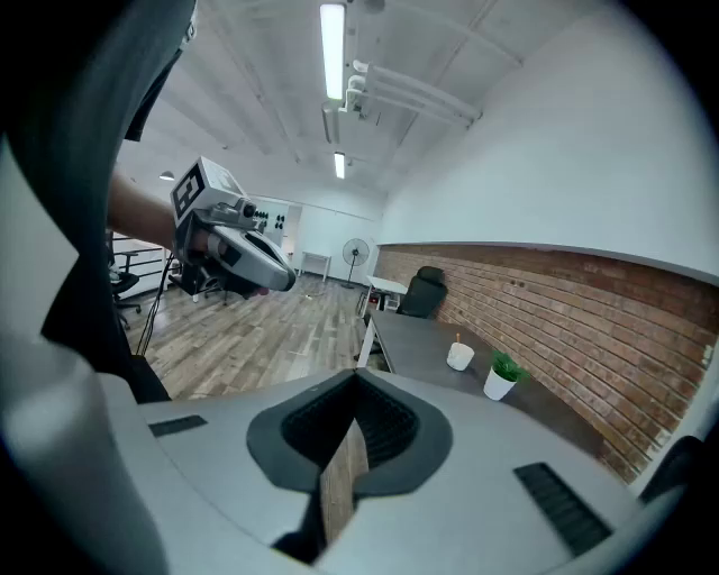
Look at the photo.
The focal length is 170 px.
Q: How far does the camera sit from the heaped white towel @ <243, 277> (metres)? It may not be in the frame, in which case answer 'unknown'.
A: unknown
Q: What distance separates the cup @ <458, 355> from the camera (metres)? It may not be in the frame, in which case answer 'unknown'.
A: roughly 0.61 m
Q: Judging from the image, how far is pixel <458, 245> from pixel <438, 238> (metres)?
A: roughly 0.23 m
